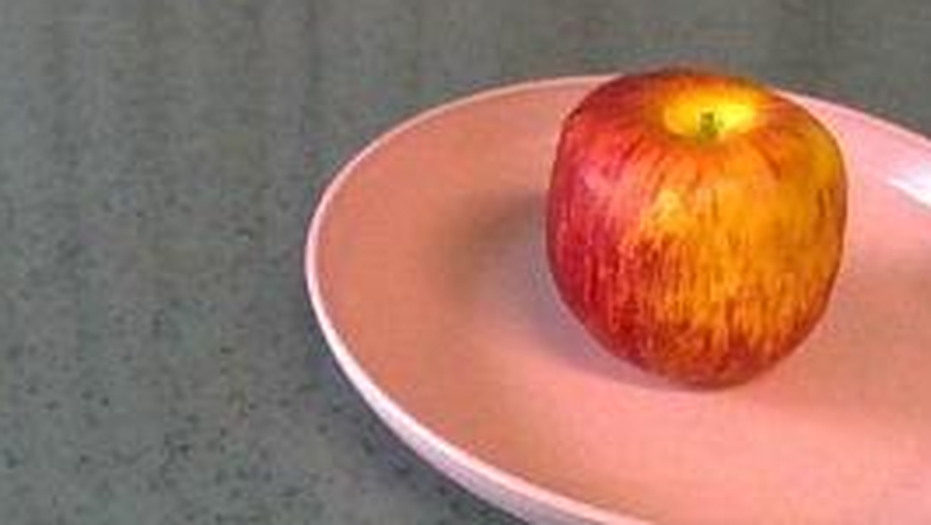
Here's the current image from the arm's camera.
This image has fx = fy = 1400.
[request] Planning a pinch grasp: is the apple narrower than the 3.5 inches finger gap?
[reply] Yes.
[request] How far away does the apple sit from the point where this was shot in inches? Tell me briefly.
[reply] The distance between the lens and the apple is 12 inches.
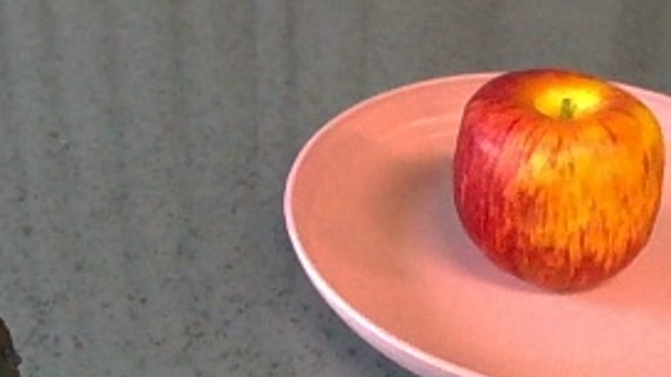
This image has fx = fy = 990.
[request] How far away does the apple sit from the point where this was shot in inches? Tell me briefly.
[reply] The distance between the lens and the apple is 12 inches.
